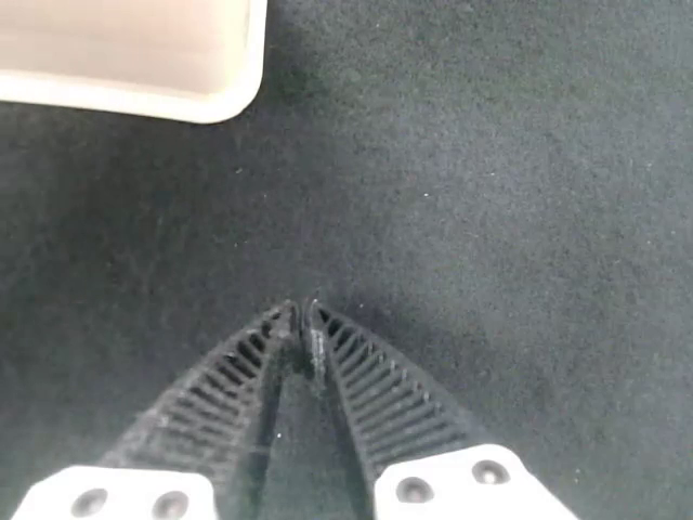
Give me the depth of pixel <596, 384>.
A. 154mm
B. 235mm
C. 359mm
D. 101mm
A

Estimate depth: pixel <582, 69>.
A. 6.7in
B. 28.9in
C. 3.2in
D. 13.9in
A

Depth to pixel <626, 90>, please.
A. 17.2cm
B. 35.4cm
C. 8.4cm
A

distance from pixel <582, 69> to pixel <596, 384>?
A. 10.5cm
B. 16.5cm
A

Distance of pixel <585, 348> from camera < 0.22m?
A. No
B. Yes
B

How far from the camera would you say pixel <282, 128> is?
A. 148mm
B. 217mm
A

